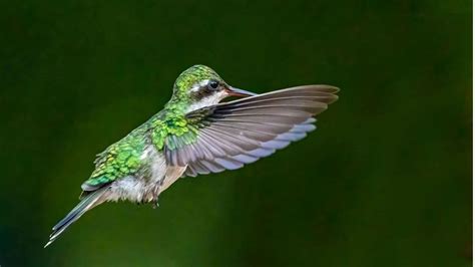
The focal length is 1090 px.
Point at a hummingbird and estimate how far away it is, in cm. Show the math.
Pixel: (197, 138)
Edges: (45, 246), (336, 87)
Span in the image = √((336 − 45)² + (246 − 87)²) = 332 px
Real span ≈ 9.2 cm
Depth = focal length × real span ÷ span in the image = 1090 × 9.2 ÷ 332 = 30.2 cm
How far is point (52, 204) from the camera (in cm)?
39.3
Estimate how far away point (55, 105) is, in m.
0.387
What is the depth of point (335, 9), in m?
0.409
